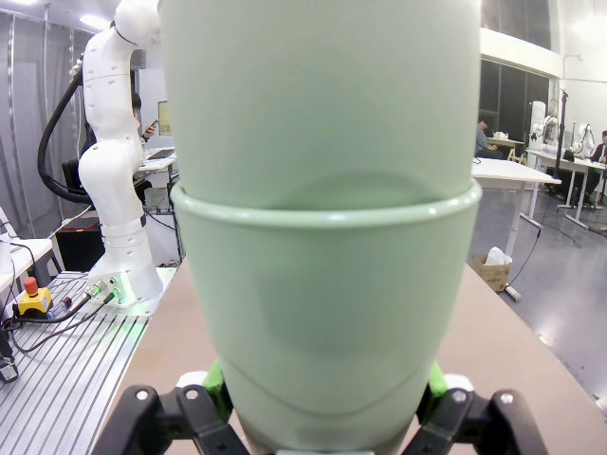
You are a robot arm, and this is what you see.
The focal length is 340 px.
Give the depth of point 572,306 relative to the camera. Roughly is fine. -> 1.9 meters
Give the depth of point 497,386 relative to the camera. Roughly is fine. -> 0.4 meters
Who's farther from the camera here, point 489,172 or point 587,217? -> Point 587,217
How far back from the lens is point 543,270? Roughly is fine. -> 2.5 meters
